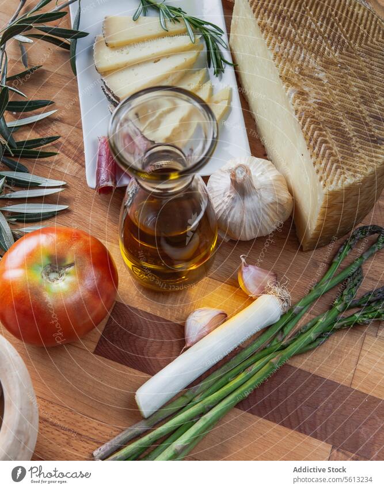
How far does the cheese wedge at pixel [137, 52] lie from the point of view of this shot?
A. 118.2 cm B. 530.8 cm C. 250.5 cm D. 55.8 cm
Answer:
D
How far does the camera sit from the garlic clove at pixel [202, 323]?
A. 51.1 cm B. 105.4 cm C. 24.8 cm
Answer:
A
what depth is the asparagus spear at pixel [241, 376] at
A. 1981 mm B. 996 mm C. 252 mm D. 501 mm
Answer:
D
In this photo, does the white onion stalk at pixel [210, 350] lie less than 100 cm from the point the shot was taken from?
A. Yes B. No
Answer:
A
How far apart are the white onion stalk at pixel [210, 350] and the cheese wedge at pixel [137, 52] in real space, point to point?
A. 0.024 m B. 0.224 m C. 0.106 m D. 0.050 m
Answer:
B
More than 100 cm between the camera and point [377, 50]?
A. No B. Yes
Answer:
A
